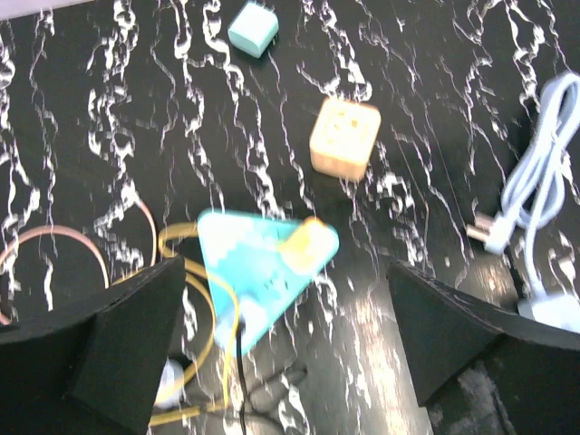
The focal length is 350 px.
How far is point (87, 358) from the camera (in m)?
0.078
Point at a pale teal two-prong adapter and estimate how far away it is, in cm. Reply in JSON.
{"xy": [252, 29], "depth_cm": 39.1}
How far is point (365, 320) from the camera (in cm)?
35.4
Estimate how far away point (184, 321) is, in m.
0.360
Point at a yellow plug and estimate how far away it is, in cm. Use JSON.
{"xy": [303, 248], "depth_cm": 28.9}
